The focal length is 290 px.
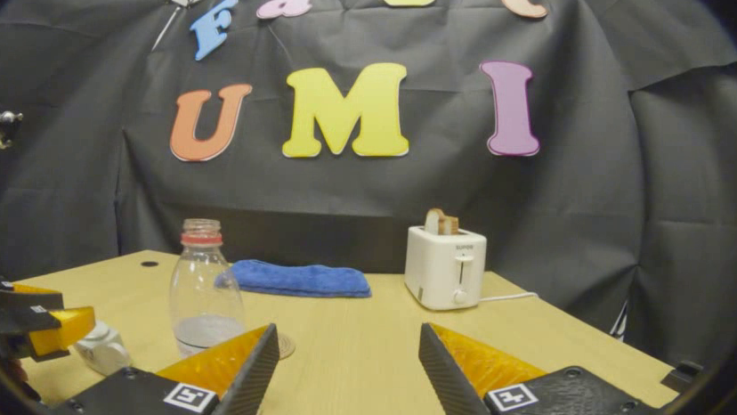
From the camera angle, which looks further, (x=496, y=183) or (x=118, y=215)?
(x=118, y=215)

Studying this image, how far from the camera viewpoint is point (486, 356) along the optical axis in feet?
0.328

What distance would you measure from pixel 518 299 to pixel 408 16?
972 mm

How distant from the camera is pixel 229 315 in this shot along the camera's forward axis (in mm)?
173

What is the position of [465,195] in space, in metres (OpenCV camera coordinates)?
(0.242, -0.033, 0.677)

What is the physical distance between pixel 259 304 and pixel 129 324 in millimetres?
266

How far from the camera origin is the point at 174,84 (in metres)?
0.852

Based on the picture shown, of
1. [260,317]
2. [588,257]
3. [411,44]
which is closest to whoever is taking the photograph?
[260,317]

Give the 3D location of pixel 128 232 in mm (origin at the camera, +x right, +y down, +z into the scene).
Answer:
(-918, 117, 805)

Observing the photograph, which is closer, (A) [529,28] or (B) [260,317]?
(B) [260,317]

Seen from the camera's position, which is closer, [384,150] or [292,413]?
[292,413]

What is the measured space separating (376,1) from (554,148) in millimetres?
800

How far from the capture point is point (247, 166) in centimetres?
76.6

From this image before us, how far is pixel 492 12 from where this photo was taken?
657 millimetres

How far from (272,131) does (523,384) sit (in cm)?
83.6

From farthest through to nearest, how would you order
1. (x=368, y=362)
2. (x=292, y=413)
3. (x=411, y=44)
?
(x=411, y=44) → (x=368, y=362) → (x=292, y=413)

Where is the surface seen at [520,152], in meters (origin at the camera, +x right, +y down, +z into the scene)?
(0.381, -0.152, 0.629)

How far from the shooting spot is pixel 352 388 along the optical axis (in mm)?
266

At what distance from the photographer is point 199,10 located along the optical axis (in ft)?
2.926

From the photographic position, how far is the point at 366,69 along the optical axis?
736 millimetres

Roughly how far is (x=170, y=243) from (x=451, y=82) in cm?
106.0

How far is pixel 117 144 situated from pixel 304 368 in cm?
117.4

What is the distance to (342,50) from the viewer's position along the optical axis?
757 mm
